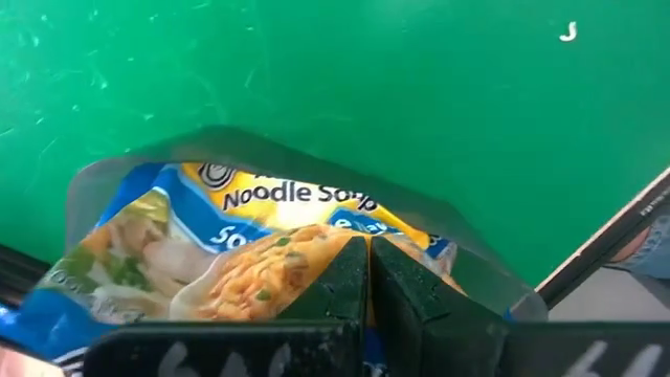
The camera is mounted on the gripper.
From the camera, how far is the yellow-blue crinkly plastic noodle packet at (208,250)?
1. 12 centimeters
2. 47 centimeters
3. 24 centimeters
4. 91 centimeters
1. 12 centimeters
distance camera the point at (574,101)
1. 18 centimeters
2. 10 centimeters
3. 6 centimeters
1. 18 centimeters
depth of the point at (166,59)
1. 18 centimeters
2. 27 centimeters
1. 18 centimeters
